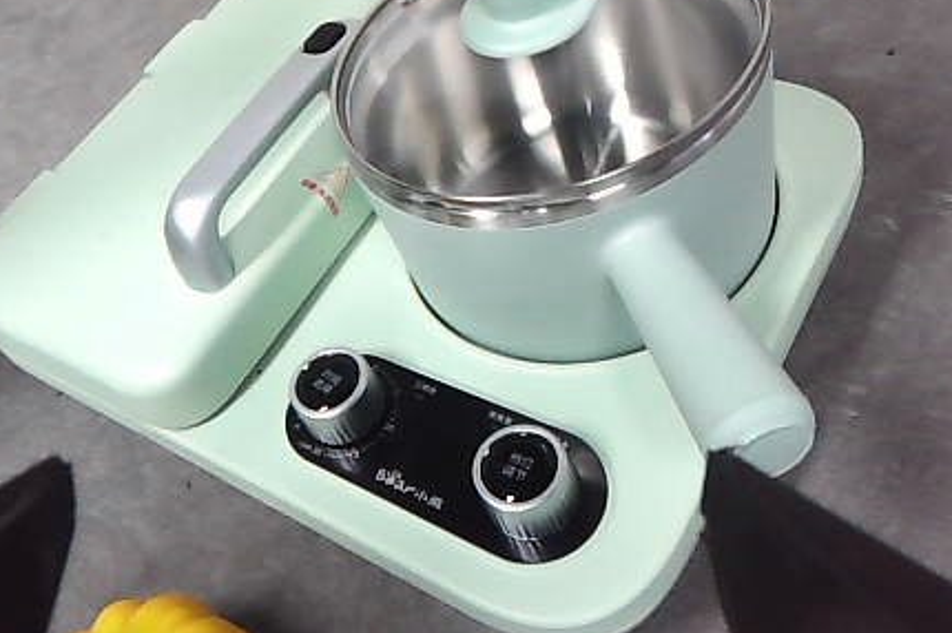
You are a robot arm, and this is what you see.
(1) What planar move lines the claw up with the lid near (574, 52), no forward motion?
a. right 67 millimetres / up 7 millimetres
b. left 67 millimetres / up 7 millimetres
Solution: a.
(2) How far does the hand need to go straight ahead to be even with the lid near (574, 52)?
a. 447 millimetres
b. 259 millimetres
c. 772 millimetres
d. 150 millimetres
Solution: b.
